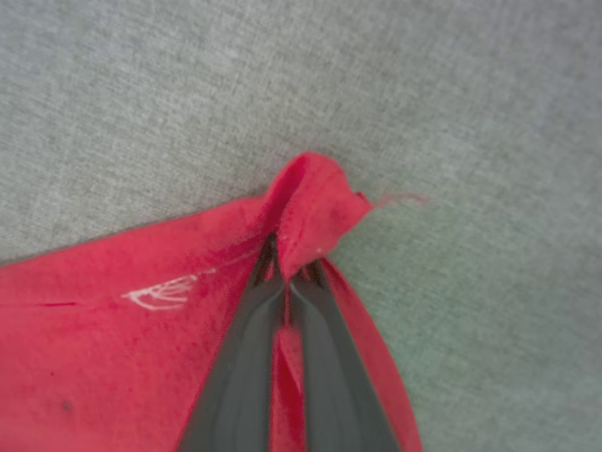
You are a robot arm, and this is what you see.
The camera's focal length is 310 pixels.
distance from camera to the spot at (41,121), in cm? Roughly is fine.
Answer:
I'd estimate 7 centimeters.
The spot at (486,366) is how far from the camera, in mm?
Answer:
Maybe 95 millimeters.
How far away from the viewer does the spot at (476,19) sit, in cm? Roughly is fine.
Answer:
7 centimeters from the camera.
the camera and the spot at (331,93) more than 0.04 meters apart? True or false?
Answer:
true
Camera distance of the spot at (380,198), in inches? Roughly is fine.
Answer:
Its depth is about 3 inches.
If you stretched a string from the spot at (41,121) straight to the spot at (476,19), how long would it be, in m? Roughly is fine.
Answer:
Somewhere around 0.11 meters.
